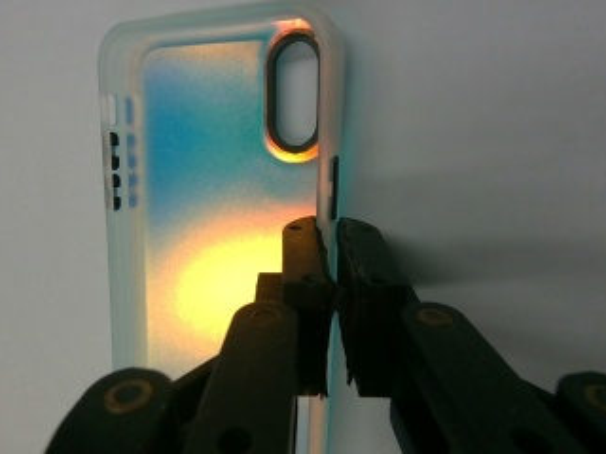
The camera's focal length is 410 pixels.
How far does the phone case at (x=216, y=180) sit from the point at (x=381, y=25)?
6.1 cm
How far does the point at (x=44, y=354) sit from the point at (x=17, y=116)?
9.4 cm
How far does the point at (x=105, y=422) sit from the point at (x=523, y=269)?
9.3 cm
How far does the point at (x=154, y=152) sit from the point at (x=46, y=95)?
5.0 cm
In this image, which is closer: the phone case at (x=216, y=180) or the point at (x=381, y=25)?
The point at (x=381, y=25)
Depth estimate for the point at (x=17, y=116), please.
14.7 cm
